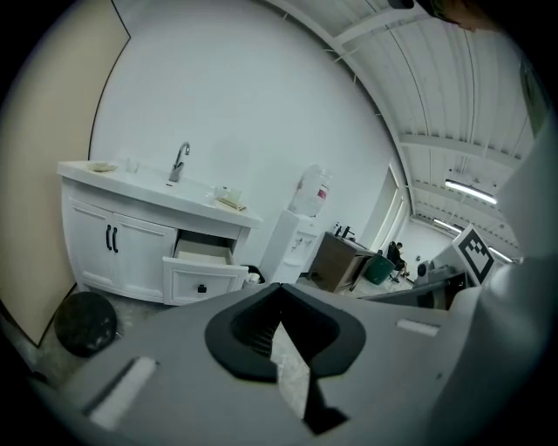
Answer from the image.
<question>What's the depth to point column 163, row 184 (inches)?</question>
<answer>24.9 inches, roughly.</answer>
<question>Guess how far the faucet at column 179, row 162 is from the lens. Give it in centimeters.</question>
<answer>Its depth is about 71.0 centimeters.</answer>
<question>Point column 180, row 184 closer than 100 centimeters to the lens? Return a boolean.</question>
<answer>True</answer>
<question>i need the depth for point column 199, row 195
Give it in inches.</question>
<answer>I'd estimate 28.8 inches.</answer>
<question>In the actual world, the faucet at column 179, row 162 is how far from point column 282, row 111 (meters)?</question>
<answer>roughly 0.904 meters</answer>
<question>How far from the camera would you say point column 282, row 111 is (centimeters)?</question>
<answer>Somewhere near 90.8 centimeters.</answer>
